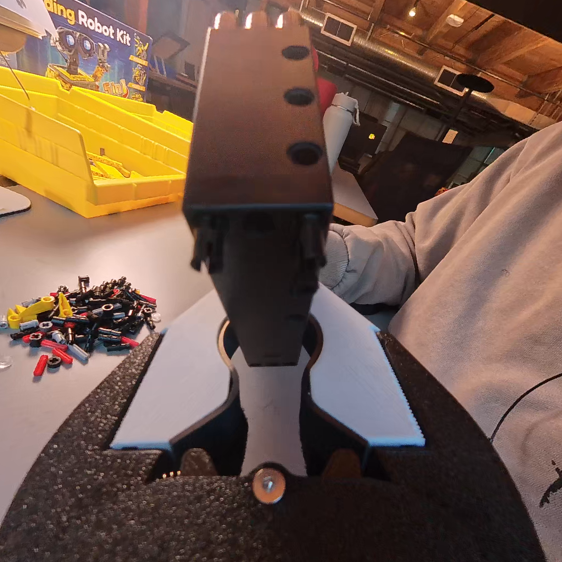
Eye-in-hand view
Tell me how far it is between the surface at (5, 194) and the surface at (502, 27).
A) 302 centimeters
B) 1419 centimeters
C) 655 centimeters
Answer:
C) 655 centimeters
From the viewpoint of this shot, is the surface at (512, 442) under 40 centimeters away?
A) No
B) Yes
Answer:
B) Yes
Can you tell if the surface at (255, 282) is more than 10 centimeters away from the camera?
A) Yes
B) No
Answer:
B) No
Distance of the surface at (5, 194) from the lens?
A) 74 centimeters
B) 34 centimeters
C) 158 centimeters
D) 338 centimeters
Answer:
B) 34 centimeters
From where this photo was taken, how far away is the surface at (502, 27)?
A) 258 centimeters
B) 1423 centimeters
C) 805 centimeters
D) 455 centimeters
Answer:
D) 455 centimeters
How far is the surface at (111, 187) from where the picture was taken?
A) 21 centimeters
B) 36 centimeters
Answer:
B) 36 centimeters
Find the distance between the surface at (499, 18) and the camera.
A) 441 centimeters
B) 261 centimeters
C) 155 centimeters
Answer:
A) 441 centimeters
